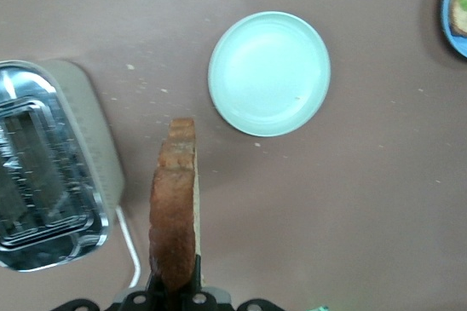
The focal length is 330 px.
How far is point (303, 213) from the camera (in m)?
0.632
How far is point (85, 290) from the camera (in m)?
0.629
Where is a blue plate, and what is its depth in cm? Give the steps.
Location: (269, 62)
Endpoints: (269, 12), (269, 135)
Span in pixels = 135 − 12 = 123 px
Physical span ≈ 19.9 cm
Depth = focal length × physical span ÷ span in pixels = 330 × 19.9 ÷ 123 = 53.4 cm
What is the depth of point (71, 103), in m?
0.387
